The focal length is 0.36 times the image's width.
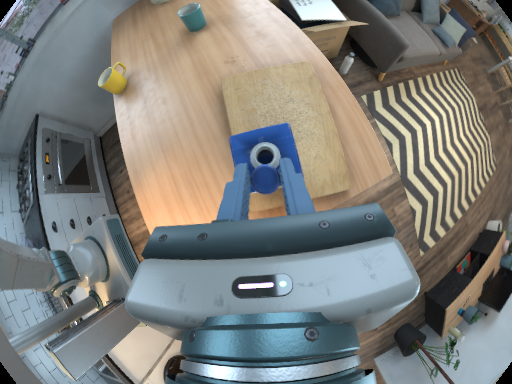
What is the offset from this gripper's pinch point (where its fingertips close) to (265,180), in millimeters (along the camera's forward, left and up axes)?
(-4, -1, -9)

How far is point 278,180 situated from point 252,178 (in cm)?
2.2

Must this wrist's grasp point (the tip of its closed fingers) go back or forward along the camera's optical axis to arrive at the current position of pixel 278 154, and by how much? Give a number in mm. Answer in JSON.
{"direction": "forward", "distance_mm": 28}

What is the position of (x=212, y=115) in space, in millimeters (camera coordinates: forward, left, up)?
(449, 114, 201)

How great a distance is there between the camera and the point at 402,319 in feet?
3.944

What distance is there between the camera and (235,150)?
195 mm

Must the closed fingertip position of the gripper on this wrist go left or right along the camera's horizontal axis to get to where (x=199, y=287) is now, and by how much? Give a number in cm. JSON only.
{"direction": "left", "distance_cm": 2.6}

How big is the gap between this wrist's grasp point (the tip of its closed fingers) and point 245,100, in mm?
330

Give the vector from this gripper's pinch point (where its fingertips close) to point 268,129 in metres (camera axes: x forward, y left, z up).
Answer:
(0.030, -0.006, 0.049)

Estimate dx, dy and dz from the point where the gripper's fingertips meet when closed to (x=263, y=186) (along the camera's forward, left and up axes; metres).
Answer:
(-0.004, 0.001, -0.014)

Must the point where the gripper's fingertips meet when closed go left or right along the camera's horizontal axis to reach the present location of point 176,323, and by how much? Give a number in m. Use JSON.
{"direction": "left", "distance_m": 0.033}

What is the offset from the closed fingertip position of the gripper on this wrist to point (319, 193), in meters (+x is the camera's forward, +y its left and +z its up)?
(0.241, -0.137, -0.022)

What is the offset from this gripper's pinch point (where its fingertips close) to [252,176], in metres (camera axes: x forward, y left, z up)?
(-0.003, 0.010, -0.006)

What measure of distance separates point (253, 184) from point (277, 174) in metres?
0.022

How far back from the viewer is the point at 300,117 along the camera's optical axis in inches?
15.95

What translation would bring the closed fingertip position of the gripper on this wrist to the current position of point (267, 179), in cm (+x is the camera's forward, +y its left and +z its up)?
(-0.4, -0.3, -0.8)

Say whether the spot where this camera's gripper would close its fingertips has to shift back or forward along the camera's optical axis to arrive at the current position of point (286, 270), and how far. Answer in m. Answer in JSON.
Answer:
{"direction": "back", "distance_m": 0.107}

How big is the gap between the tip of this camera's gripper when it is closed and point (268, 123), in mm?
288

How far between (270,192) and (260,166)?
2.4 centimetres

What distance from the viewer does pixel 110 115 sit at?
53.31 inches
